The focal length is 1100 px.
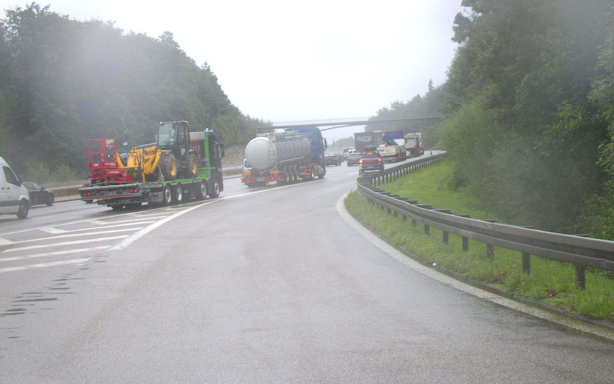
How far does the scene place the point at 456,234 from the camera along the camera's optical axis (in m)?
20.5

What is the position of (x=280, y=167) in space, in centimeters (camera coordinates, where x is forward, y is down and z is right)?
(6594, -148, -158)

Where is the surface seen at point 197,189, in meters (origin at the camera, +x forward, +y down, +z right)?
(48.20, -0.11, -4.82)

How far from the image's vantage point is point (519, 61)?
1193 inches

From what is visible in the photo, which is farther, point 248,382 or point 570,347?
point 570,347

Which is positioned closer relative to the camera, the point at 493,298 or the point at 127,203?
the point at 493,298

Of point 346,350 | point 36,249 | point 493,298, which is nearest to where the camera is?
point 346,350

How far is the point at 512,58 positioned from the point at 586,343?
2227 centimetres

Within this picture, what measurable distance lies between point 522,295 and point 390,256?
5911 mm

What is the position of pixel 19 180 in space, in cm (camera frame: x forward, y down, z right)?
(4208, -44, -1105)

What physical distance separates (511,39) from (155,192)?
62.8 ft

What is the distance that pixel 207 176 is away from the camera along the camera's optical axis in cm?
5002

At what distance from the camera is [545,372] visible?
27.1 feet

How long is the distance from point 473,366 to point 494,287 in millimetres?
6185

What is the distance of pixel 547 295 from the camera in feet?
40.6

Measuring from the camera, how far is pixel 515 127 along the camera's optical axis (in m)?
37.5

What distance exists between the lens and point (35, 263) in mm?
19131

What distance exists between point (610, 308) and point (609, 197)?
557 inches

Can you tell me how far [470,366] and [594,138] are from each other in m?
18.7

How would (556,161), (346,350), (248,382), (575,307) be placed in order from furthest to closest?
(556,161), (575,307), (346,350), (248,382)

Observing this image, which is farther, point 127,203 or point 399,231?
point 127,203

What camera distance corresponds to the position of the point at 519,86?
31.6 m

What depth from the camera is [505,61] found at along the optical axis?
30.4 meters
